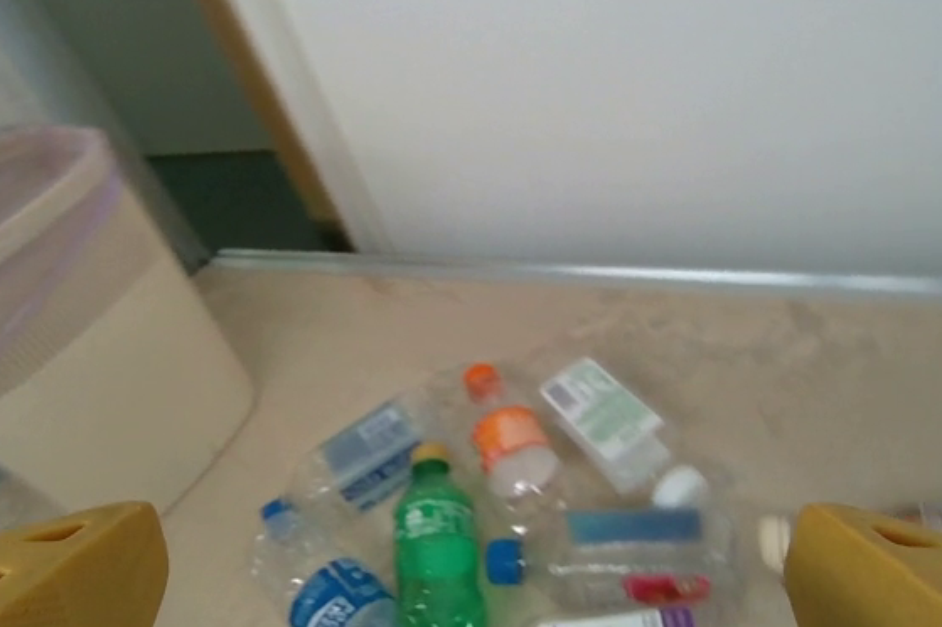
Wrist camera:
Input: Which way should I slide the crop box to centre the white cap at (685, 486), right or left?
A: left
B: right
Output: B
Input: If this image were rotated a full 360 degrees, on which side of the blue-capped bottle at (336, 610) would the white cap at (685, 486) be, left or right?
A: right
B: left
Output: A
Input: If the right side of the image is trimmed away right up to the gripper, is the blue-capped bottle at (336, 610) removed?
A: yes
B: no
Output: B
